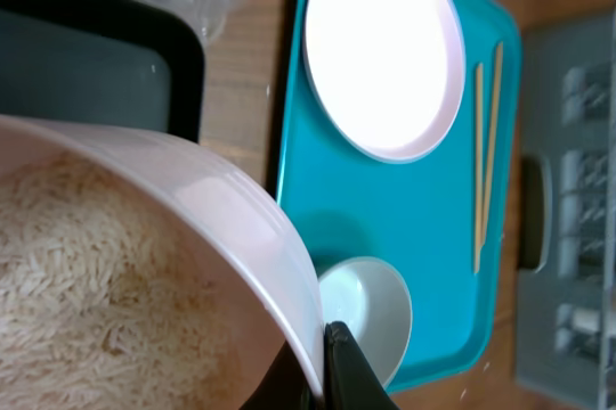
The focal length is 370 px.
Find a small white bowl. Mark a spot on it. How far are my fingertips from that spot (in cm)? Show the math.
Where the fingertips would meet: at (317, 337), depth ≈ 9.5 cm
Small white bowl: at (364, 292), depth ≈ 33.6 cm
Ahead = object depth - fingertip depth = 33.6 - 9.5 = 24.1 cm
Right of the fingertips ≈ 4.0 cm
Down from the fingertips ≈ 4.4 cm
Total distance = √(ahead² + right² + down²) = √(24.1² + 4.0² + 4.4²) = 24.8 cm
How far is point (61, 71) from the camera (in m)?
0.207
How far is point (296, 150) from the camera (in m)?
0.296
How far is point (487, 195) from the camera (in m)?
0.437
